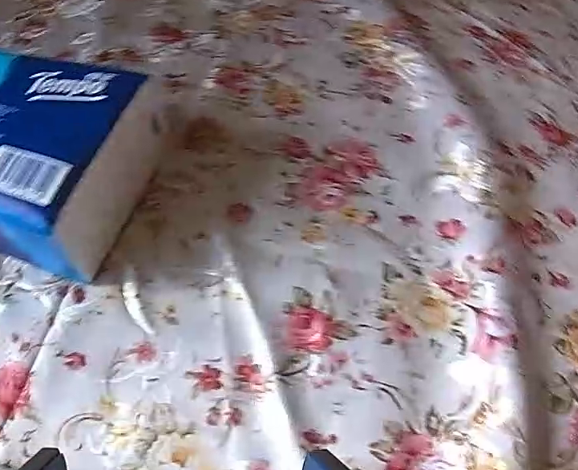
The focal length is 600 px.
closer: the spot at pixel (562, 288) or the spot at pixel (562, 75): The spot at pixel (562, 288)
range to the blue tissue box at pixel (5, 151): 24.0 cm
deeper of the spot at pixel (515, 96) and the spot at pixel (186, 380): The spot at pixel (515, 96)
the spot at pixel (472, 142) depth value: 31.0 cm
sensor-to-spot at pixel (64, 201) distance: 23.1 cm
